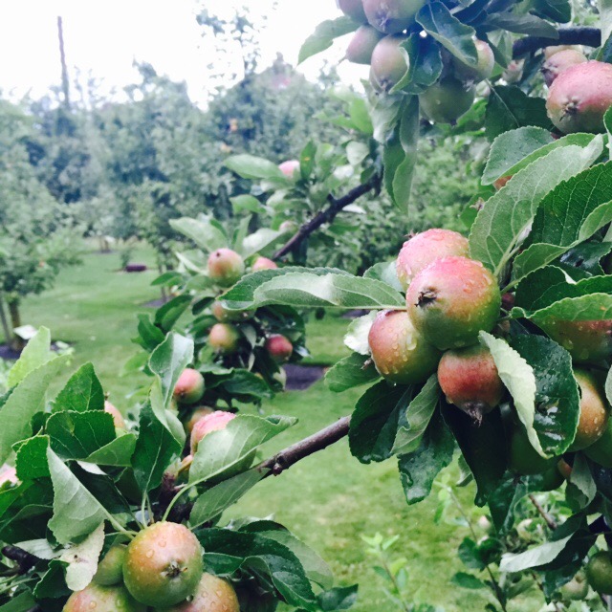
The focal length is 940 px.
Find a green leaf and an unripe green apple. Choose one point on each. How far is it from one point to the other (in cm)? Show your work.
Green leaf: pixel (321, 292), depth ≈ 51.6 cm
Unripe green apple: pixel (453, 302), depth ≈ 49.1 cm
Difference in the image plane ≈ 6.8 cm
Depth difference = 51.6 - 49.1 = 2.5 cm
Straight-line distance = √(difference in the image plane² + depth difference²) = √(6.8² + 2.5²) = 7.2 cm
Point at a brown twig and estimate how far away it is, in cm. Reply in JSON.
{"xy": [327, 215], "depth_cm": 97.7}
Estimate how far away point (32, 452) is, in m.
0.52
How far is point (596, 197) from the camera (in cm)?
49.1
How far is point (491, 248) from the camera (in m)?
0.52
